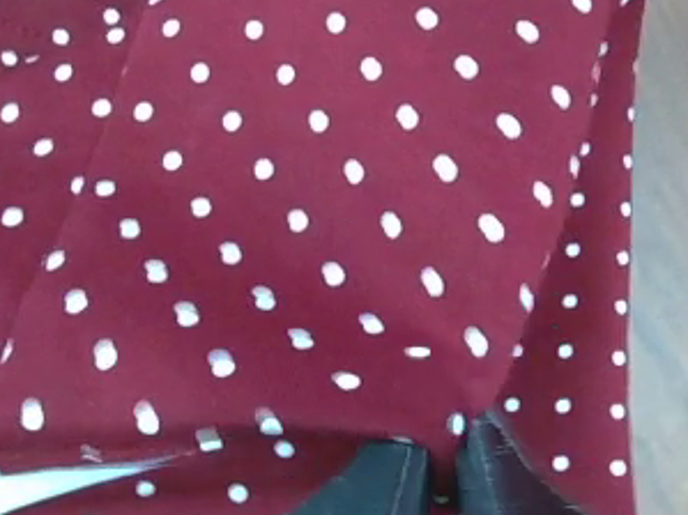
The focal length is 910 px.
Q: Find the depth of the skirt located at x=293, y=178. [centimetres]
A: ~16 centimetres
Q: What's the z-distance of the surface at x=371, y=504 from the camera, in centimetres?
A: ~10 centimetres
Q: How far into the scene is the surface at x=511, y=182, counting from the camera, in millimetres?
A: ~155 millimetres
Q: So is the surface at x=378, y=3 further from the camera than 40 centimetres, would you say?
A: nope
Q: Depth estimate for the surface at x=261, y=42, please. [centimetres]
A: ~17 centimetres
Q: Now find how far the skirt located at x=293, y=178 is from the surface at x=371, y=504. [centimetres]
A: ~8 centimetres
